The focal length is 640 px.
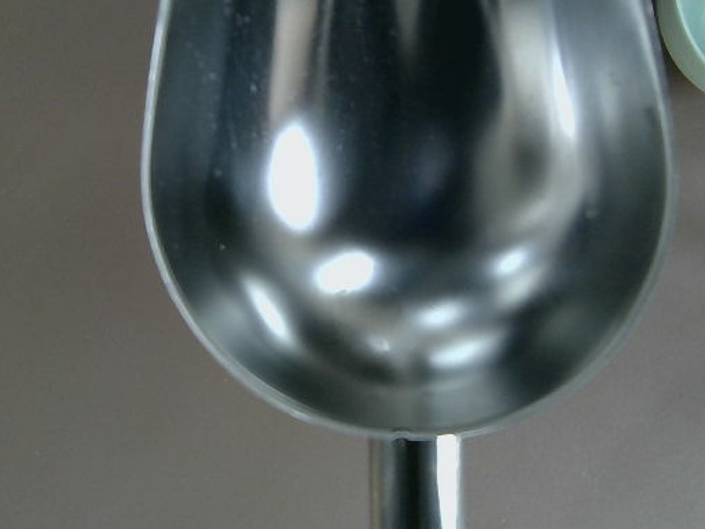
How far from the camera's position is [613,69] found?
126 millimetres

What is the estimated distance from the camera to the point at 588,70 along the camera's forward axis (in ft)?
0.414

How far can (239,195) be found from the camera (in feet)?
0.406

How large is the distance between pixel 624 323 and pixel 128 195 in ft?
0.956

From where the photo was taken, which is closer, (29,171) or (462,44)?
(462,44)

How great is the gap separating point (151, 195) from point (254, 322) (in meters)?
0.030

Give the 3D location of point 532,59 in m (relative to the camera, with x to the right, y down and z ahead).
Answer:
(0.036, -0.041, 0.125)

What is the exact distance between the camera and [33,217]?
351 millimetres

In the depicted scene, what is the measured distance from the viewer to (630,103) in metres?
0.128

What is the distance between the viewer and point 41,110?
1.152ft

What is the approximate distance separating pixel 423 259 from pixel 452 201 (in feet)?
0.044

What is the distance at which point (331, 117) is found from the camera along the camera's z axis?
12.7 centimetres

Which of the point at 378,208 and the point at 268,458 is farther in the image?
the point at 268,458

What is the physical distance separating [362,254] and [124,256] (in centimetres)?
25.5

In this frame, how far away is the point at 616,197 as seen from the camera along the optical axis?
130mm

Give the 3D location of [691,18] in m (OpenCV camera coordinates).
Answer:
(0.194, -0.141, 0.357)

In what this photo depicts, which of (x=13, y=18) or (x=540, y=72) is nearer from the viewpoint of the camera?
(x=540, y=72)

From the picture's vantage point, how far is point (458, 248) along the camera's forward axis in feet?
0.431

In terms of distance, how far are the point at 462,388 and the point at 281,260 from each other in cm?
4.3

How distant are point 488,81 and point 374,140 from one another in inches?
1.02

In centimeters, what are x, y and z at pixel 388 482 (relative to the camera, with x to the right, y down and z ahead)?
(0.6, 3.7, 10.8)
